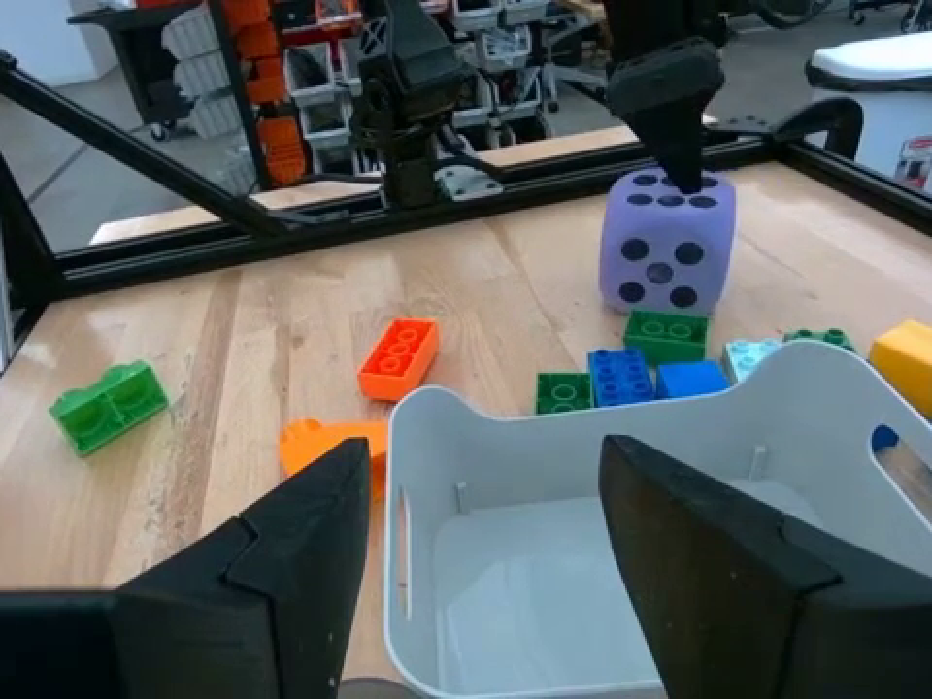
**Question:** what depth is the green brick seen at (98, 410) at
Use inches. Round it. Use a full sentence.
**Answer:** The depth of the green brick seen at (98, 410) is 16 in.

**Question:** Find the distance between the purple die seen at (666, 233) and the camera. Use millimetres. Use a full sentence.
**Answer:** In this image, the depth of the purple die seen at (666, 233) is roughly 383 mm.

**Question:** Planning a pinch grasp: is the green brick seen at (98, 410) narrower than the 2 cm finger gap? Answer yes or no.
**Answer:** No

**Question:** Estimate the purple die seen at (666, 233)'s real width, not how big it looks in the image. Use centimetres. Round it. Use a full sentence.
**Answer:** Side to side, the width of the purple die seen at (666, 233) is about 8 cm.

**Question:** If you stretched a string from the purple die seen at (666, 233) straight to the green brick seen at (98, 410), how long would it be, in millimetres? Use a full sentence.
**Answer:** The distance of the purple die seen at (666, 233) from the green brick seen at (98, 410) is about 371 mm.

